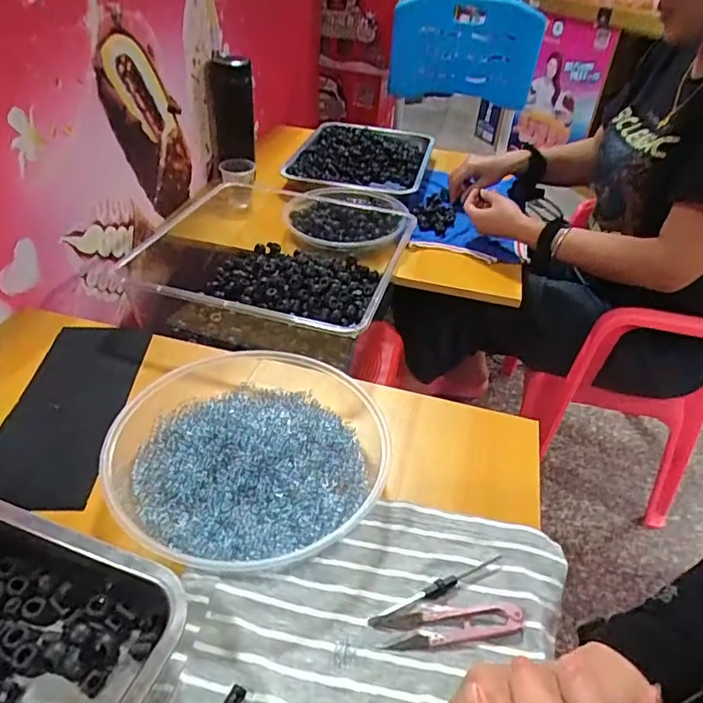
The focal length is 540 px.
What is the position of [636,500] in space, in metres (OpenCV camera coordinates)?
(0.618, 0.323, 1.167)

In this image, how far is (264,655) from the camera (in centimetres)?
35.2

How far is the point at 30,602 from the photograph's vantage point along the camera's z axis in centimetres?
35.5

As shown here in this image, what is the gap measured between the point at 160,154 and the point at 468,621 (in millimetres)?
810

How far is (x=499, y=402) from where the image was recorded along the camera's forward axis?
1.382m

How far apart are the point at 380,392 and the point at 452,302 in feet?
1.175

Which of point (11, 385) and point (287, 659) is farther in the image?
point (11, 385)

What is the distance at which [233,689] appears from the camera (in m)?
0.332

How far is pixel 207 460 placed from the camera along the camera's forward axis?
1.473ft

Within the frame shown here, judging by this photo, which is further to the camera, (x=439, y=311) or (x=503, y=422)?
(x=439, y=311)

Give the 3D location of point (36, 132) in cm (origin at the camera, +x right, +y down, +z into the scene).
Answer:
(-35.9, -25.0, 61.5)

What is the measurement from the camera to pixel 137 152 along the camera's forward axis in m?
0.812

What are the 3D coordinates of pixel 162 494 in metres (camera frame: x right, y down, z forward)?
(-0.150, 0.114, 0.429)

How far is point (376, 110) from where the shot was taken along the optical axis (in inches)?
65.56

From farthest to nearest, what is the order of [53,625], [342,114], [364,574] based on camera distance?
[342,114]
[364,574]
[53,625]

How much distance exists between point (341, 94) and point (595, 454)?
4.077ft

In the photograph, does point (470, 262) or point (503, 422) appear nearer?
point (503, 422)

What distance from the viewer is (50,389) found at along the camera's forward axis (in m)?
0.527

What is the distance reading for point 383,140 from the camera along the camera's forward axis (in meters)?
1.136

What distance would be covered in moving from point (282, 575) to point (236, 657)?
0.199 ft

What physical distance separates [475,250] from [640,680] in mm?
722

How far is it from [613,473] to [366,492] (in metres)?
0.980

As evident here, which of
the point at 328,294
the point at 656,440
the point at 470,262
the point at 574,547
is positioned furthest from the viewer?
the point at 656,440
